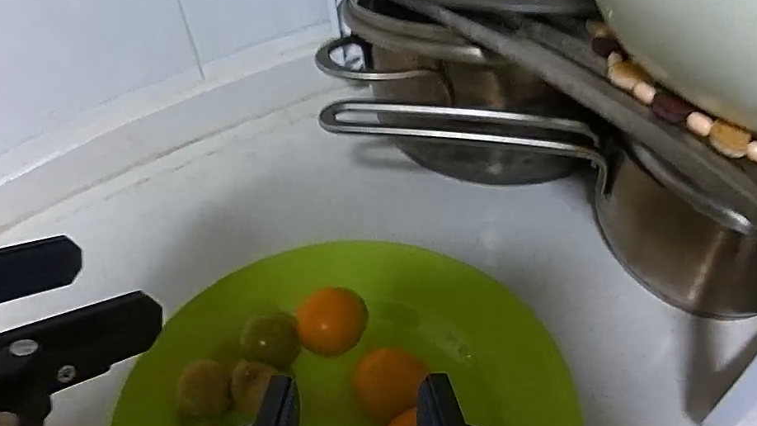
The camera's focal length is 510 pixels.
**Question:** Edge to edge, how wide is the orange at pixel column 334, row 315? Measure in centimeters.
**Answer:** About 3.5 centimeters.

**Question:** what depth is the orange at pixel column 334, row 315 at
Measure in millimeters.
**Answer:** 245 millimeters.

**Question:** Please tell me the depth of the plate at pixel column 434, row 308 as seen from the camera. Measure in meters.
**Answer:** The camera is 0.262 meters from the plate at pixel column 434, row 308.

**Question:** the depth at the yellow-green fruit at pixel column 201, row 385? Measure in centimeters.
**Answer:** It's roughly 22.8 centimeters from the lens.

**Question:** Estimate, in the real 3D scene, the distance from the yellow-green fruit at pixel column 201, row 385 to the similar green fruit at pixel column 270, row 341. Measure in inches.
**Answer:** Looks like 1.6 inches.

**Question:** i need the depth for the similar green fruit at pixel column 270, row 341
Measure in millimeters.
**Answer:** Roughly 243 millimeters from the viewpoint.

